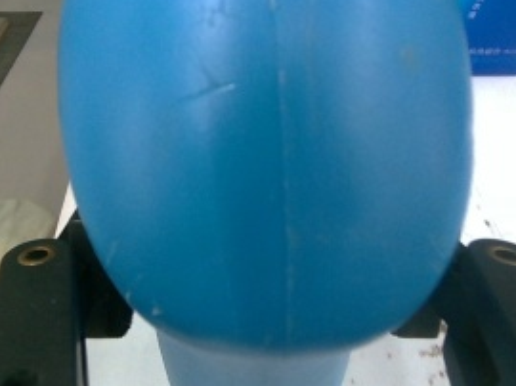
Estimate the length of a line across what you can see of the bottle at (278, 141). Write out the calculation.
Physical size ≈ 6.2 cm
Endpoints: (64, 141), (471, 141)
Size in the image = 471 − 64 = 407 px
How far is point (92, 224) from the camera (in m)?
0.07
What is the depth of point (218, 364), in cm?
7.2
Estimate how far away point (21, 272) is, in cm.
7.1
